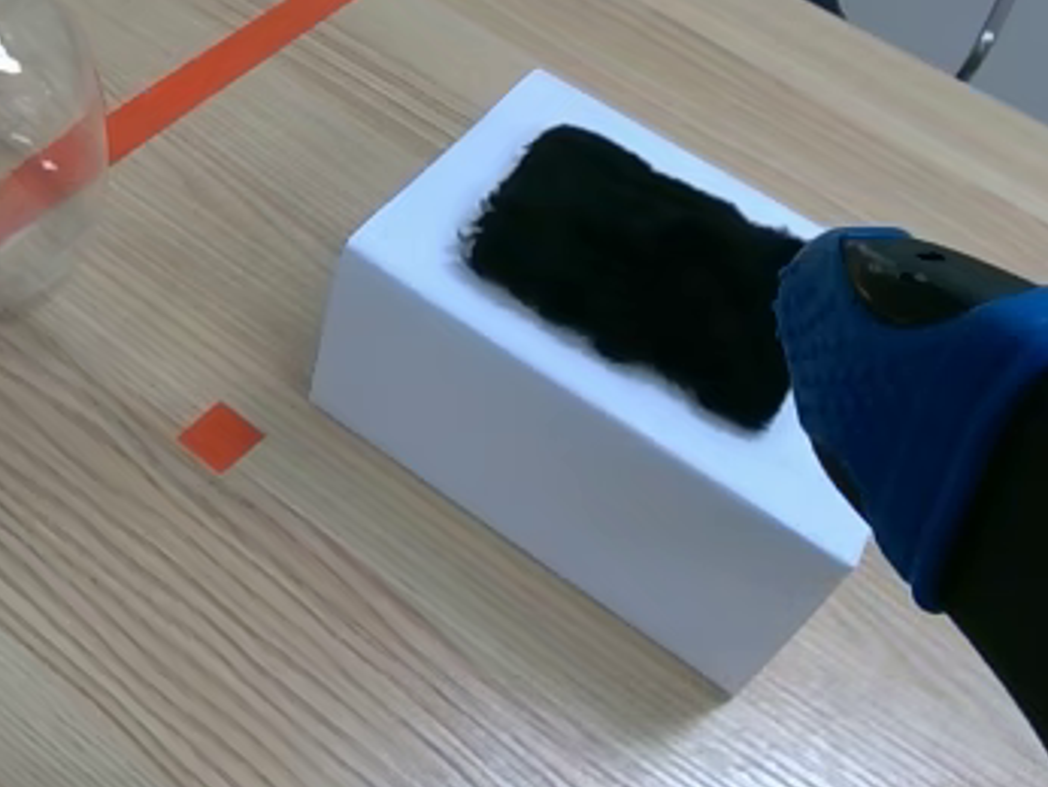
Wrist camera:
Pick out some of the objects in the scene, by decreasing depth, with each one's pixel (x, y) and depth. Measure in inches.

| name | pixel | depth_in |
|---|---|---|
| black fuzzy cloth | [658, 273] | 13.1 |
| white box | [713, 540] | 12.2 |

